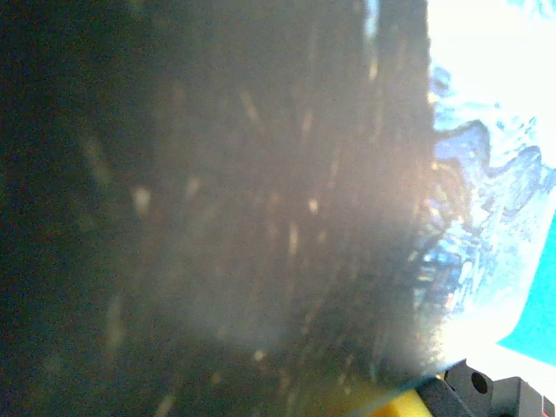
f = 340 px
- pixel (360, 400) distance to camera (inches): 1.7
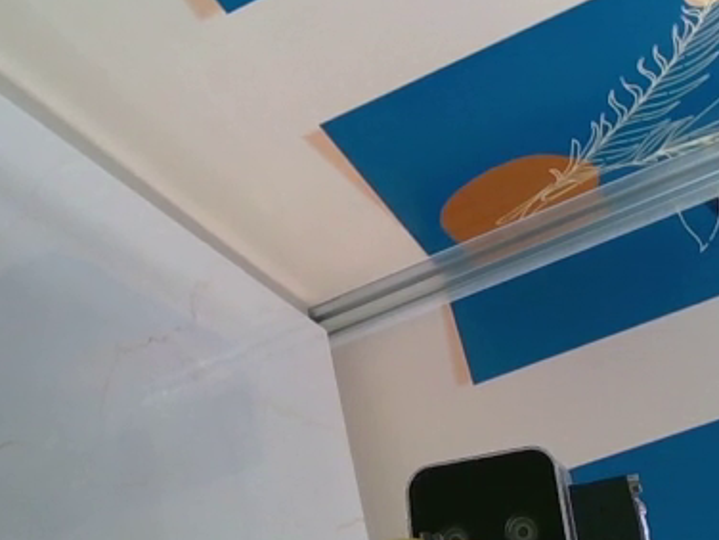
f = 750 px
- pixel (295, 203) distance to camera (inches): 26.9
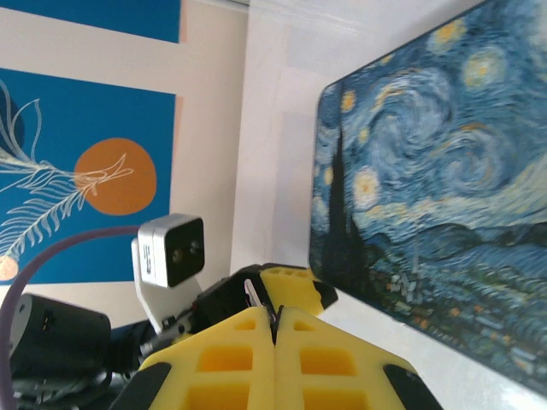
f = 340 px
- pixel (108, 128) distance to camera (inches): 27.1
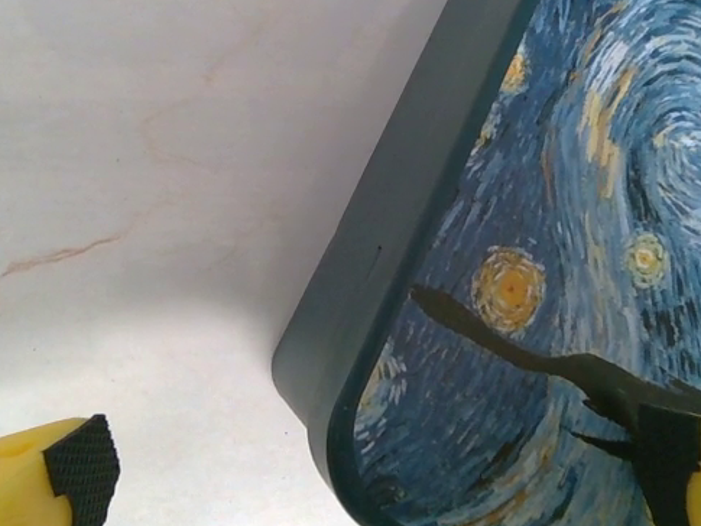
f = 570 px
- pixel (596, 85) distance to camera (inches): 3.5
